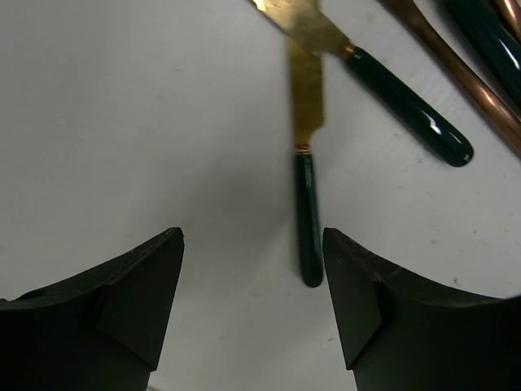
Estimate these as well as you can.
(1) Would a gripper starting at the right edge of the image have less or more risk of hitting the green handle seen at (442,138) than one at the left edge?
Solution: more
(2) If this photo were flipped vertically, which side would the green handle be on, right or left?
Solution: right
